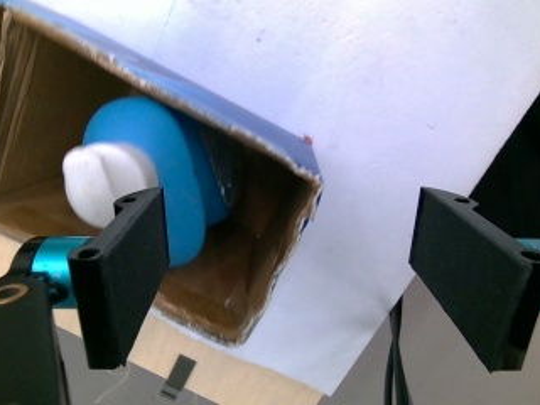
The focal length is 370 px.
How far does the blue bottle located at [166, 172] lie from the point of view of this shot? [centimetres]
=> I'd say 15.9 cm.
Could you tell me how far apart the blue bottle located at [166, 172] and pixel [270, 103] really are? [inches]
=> They're about 7.0 in apart.
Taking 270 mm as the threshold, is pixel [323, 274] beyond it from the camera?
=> Yes.
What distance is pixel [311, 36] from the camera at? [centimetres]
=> I'd say 30.0 cm.
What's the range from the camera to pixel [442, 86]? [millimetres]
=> Its depth is about 304 mm.
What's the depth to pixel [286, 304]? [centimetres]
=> Depth: 36.1 cm.
